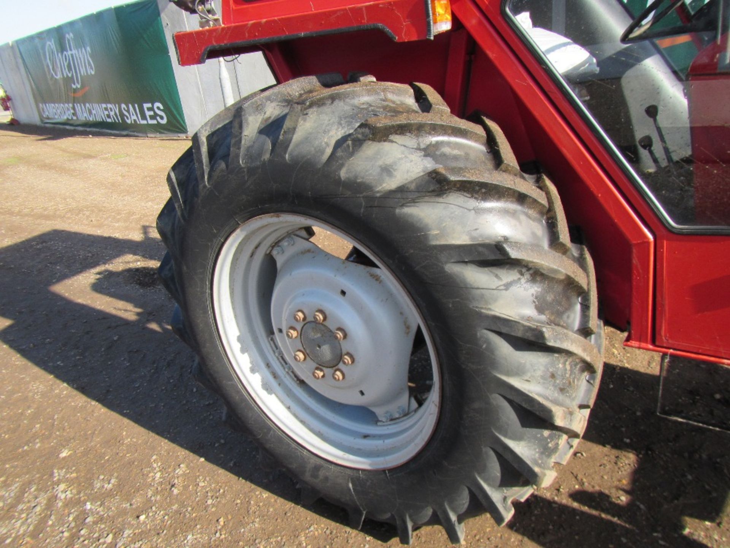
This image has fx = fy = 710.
the wheel hub cap longest visible dimension: 0.15 m
length (the grey steel wheel rim): 0.85 m
depth reading for the grey steel wheel rim: 2.11 m
range to the wheel hub cap: 2.08 m
